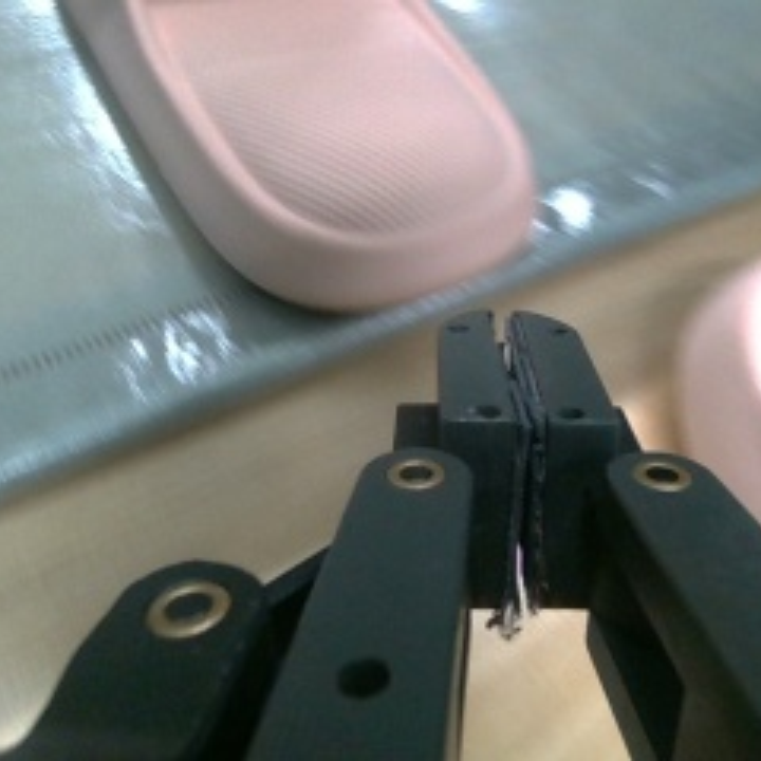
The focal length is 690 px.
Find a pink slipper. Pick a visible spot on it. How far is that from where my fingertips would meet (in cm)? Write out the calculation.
Where the fingertips would meet: pixel (487, 350), depth ≈ 10.8 cm
Pink slipper: pixel (325, 122), depth ≈ 16.6 cm
Forward = object depth - fingertip depth = 16.6 - 10.8 = 5.8 cm
Right of the fingertips ≈ -3.6 cm
Down from the fingertips ≈ -5.8 cm
Distance = √(forward² + right² + down²) = √(5.8² + (-3.6)² + (-5.8)²) = 9.0 cm
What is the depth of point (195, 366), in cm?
15.9
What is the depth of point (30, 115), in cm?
19.3
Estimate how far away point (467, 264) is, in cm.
16.6
